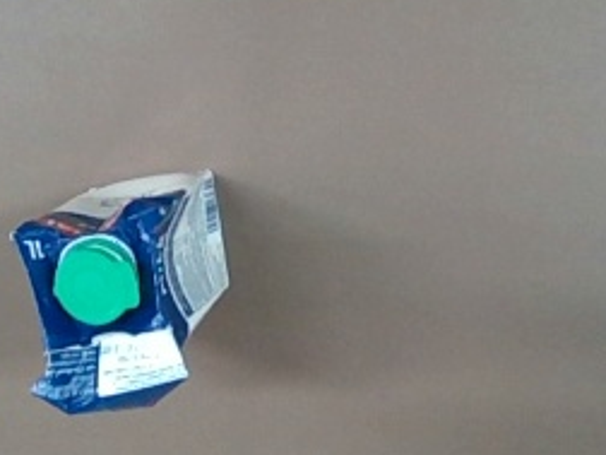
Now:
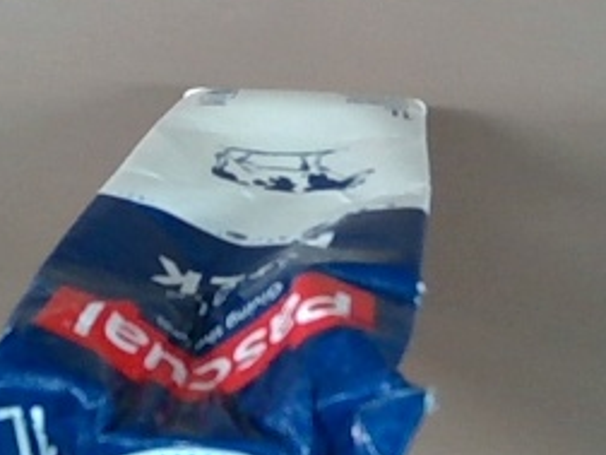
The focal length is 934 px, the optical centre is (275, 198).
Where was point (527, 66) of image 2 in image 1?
[156, 144]
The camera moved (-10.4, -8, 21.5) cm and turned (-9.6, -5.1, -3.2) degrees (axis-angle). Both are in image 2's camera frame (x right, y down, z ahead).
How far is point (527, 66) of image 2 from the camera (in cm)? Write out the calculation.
Match in image 1: (156, 144)
Lens distortion: small
Corrected for the turn = (156, 144) rotated by (9.6, 5.1, 3.2) degrees = (246, -20)
Shift in x = 246 - 527 = -281 px
Pixels from centre = 246 - 275 = -29 px
Depth = (focal length * move right - pixels from centre * move ahead) / shift = (934 * (-10.4) - (-29) * 21.5) / (-281) = (-9713.6 - (-623.5)) / (-281) = -9090.1 / (-281) = 32.3 cm
